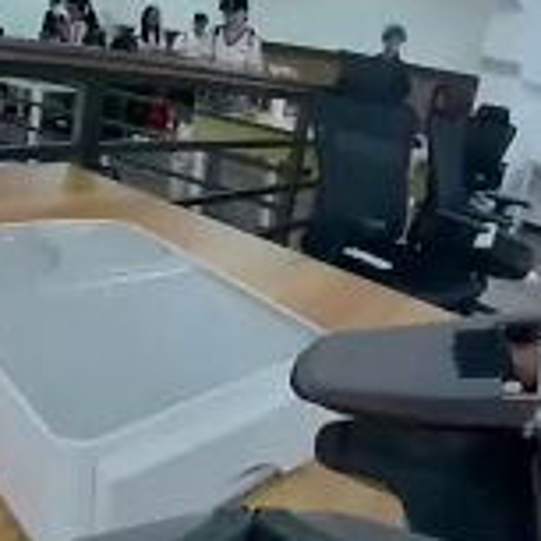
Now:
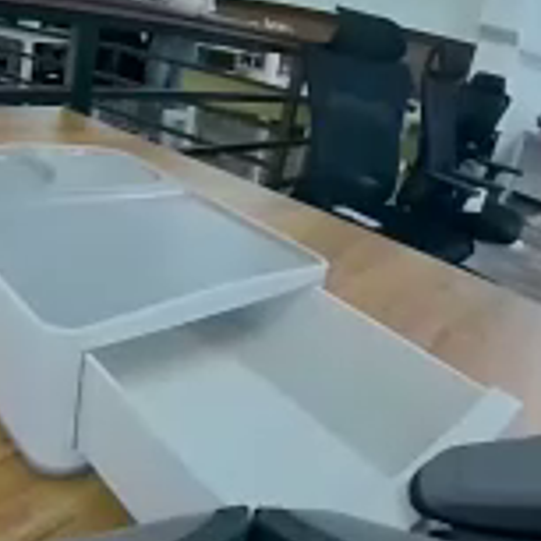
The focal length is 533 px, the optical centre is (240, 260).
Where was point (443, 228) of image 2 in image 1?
[454, 265]
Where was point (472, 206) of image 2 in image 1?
[482, 242]
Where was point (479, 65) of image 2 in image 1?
[482, 98]
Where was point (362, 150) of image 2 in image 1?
[370, 190]
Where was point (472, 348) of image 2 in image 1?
hidden
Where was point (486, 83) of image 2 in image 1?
[490, 114]
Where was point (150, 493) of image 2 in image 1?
out of view
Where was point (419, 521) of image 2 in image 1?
out of view
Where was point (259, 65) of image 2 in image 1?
[265, 109]
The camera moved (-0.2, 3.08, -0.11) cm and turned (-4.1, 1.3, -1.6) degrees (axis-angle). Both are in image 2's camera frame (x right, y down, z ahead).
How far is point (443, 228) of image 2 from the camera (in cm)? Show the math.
In image 1: (454, 265)
Lens distortion: too large to triangulate
Depth by eye ≈ 232.4 cm
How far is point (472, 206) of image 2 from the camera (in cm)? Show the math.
In image 1: (482, 242)
Lens distortion: too large to triangulate
Depth by eye ≈ 250.4 cm
